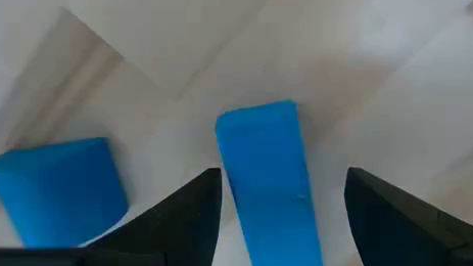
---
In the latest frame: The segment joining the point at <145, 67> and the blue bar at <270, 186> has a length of 54 millimetres.
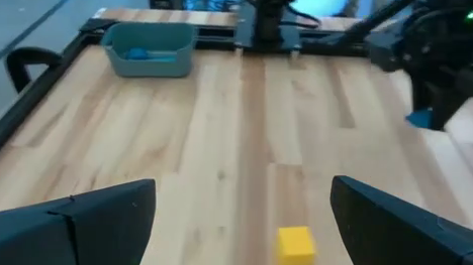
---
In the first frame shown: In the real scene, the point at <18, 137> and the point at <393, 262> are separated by 122 millimetres, point to point.
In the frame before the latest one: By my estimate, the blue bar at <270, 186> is 102 millimetres from the camera.
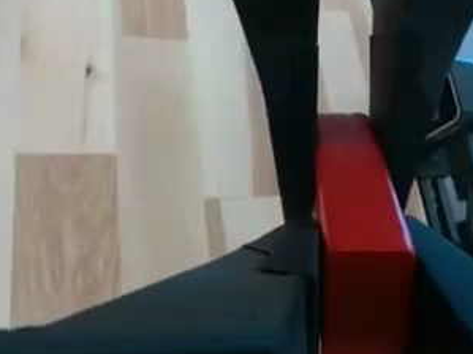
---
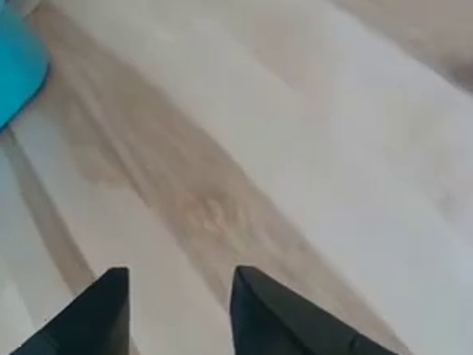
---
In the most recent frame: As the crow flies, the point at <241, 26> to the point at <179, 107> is 54 millimetres.
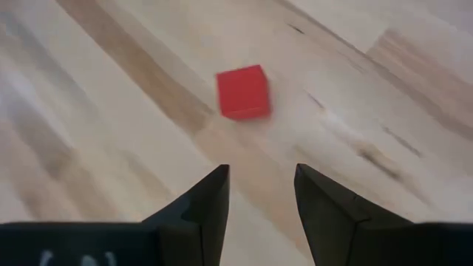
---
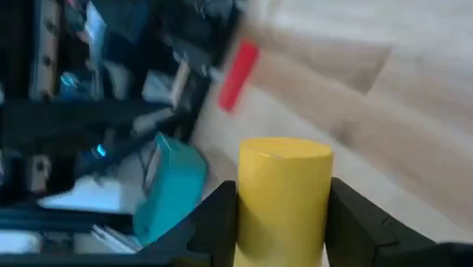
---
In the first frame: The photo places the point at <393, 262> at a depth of 76 millimetres.
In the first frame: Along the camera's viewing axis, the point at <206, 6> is 97 millimetres out.
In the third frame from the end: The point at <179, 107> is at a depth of 282 millimetres.
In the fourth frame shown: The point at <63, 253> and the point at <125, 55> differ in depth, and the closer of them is the point at <63, 253>.
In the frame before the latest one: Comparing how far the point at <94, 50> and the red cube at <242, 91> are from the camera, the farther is the point at <94, 50>.
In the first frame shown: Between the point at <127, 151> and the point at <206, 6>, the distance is 55 millimetres.
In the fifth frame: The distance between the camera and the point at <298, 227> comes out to 164 millimetres.
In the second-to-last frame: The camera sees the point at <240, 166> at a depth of 181 millimetres.
